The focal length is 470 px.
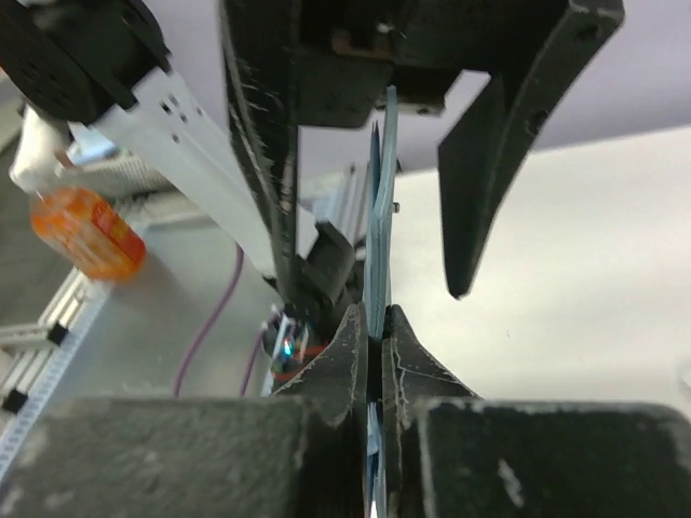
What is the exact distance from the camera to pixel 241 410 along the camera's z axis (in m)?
0.04

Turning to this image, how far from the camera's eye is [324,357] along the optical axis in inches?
3.91

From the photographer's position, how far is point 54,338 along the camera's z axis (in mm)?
735

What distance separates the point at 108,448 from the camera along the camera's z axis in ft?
0.11

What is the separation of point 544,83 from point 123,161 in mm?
888

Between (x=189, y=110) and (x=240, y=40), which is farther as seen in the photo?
(x=189, y=110)

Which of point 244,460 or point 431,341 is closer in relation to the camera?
point 244,460

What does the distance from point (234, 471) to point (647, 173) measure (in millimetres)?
661

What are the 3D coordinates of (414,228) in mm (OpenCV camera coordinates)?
(95, -42, 638)

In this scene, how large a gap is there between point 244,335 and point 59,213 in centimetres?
32.8

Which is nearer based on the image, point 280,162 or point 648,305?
point 280,162

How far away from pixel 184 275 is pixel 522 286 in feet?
1.65

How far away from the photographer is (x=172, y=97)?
0.37 m

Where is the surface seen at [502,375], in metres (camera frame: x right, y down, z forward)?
(0.159, 0.117, 0.458)

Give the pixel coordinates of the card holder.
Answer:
[383, 195]

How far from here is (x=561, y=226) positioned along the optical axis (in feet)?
1.80

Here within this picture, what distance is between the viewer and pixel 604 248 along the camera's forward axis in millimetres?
509

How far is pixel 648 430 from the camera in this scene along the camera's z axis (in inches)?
1.22
